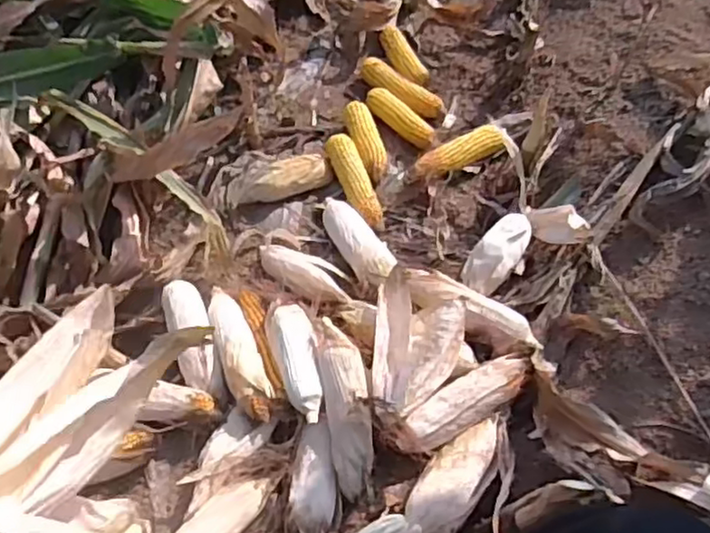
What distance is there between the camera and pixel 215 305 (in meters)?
1.08

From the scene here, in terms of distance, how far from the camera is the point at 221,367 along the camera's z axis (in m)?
1.01

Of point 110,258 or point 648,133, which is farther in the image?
point 648,133

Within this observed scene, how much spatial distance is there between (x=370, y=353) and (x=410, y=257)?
0.26 meters

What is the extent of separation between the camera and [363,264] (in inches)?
43.26

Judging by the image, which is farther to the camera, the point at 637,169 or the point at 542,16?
the point at 542,16

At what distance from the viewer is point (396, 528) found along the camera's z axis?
0.86 m

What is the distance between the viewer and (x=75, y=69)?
3.669 ft

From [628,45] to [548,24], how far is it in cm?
22.2

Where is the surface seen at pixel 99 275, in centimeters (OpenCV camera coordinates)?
(-41.3, 1.4, 107.7)

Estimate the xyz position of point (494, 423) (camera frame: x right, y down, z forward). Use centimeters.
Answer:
(20.3, 22.8, 96.9)

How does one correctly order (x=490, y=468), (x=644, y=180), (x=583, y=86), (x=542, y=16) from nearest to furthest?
1. (x=490, y=468)
2. (x=644, y=180)
3. (x=583, y=86)
4. (x=542, y=16)

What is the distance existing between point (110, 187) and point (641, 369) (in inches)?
34.88

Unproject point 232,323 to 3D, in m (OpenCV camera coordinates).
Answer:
(-0.192, 0.089, 1.044)

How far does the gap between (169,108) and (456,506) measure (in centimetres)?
87.1

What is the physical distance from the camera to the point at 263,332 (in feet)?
3.41

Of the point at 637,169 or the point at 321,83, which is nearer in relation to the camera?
the point at 637,169

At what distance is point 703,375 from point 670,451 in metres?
0.12

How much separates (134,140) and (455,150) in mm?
578

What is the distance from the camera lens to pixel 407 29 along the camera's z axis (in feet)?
5.29

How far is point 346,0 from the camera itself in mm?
1511

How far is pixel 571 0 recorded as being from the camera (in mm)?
1615

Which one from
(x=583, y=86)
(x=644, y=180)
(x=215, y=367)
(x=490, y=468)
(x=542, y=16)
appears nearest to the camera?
(x=490, y=468)
